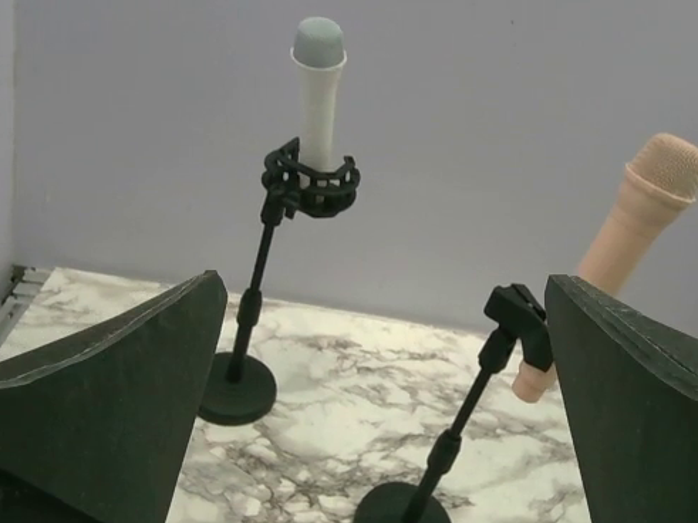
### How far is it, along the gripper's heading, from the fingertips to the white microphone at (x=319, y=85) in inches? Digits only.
13.4

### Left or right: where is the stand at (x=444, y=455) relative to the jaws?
right

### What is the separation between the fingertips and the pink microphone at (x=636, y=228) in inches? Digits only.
10.9

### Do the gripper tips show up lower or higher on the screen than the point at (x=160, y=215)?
lower

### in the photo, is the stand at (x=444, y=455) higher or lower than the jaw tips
lower

